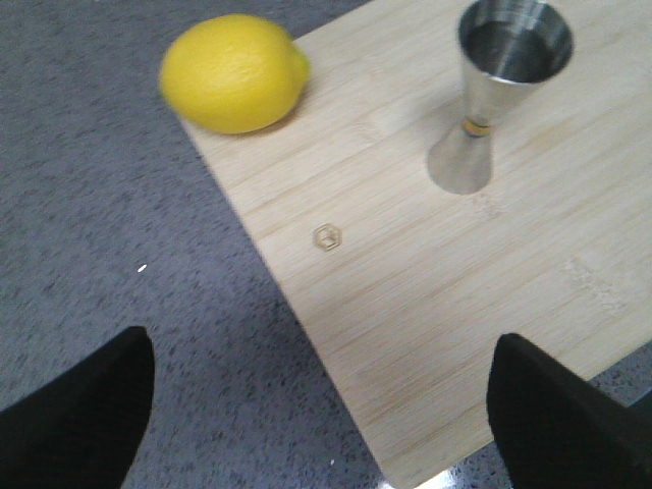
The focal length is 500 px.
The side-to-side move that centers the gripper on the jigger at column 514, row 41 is 8.5 cm right.
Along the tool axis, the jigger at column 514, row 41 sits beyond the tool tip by 13.8 cm.
